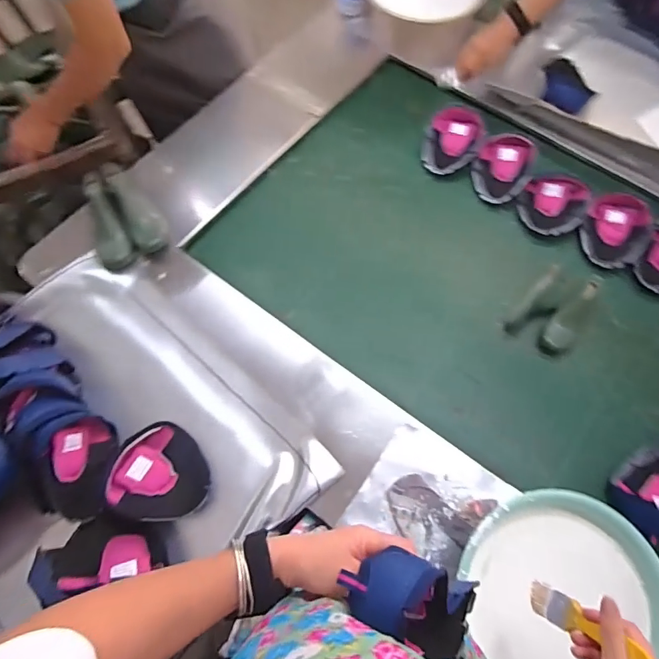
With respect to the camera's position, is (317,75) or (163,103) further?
(163,103)

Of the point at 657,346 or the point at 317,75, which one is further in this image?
the point at 317,75

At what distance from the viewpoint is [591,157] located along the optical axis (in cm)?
101.7

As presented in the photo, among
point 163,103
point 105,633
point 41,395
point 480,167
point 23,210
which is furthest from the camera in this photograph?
point 163,103

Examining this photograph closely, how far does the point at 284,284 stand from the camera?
3.203ft

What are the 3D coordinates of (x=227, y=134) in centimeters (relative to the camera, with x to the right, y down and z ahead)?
(-24.4, -48.1, 113.3)

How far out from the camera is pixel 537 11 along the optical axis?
97.8 centimetres

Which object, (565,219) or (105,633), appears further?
(565,219)

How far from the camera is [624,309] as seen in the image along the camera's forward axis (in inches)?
35.03

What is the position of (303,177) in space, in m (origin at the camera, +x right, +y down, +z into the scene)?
(-0.053, -0.357, 1.055)

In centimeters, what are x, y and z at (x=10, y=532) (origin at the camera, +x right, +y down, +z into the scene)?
(-51.1, 33.3, 76.0)

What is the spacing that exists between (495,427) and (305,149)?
78.5 centimetres

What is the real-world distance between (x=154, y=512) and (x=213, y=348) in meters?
0.315

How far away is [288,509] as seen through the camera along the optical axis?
0.730 meters

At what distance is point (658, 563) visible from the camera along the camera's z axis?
0.550 metres

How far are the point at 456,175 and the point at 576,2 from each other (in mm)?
793

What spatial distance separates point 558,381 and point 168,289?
82.8cm

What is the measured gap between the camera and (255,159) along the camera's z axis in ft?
3.741

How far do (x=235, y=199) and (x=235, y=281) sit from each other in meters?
0.204

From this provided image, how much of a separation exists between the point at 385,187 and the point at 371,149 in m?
0.109

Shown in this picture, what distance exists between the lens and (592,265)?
913mm

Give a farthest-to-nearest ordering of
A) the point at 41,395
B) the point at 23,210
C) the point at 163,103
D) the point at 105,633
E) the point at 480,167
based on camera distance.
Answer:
1. the point at 163,103
2. the point at 23,210
3. the point at 480,167
4. the point at 41,395
5. the point at 105,633

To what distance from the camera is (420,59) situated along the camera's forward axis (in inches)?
48.01
